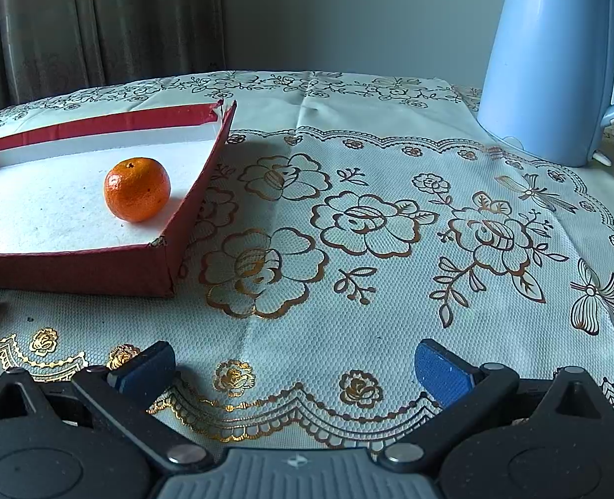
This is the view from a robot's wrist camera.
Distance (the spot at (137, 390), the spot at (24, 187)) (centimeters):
28.5
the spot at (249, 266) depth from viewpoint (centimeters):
19.6
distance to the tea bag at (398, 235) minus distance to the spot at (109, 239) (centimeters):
not in this picture
